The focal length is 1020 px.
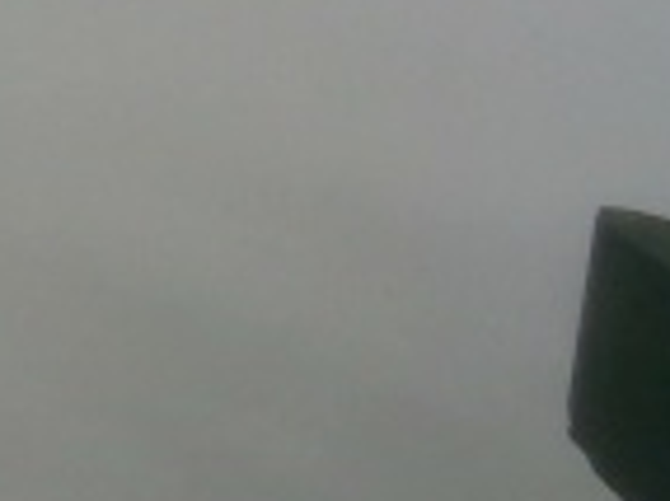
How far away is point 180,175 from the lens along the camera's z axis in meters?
0.210

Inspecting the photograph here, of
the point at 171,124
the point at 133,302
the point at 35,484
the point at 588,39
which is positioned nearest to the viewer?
the point at 35,484

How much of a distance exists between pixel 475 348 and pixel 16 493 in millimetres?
84

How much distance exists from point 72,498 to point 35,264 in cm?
4.9

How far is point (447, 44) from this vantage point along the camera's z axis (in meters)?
0.238

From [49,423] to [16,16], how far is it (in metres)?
0.111

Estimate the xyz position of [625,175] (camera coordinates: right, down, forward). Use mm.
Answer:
(57, -15, 217)

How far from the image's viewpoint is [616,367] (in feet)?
0.323

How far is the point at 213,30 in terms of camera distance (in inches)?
9.32

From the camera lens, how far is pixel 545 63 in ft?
0.773

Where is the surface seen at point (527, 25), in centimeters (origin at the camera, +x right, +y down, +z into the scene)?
(4.3, -5.2, 24.3)

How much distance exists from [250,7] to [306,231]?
0.226 ft

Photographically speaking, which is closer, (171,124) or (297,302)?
(297,302)

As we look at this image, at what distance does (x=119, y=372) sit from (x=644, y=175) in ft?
0.369

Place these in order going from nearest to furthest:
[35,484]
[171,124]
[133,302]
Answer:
[35,484] < [133,302] < [171,124]

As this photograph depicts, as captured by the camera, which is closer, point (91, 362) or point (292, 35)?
point (91, 362)

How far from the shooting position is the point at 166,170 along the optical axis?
210 millimetres

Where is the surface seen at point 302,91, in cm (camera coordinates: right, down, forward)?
(-0.8, -3.5, 22.6)

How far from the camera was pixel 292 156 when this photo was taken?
8.46 inches

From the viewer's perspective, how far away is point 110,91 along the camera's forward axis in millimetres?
223

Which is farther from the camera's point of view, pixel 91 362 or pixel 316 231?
pixel 316 231

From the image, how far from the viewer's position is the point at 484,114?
0.225m
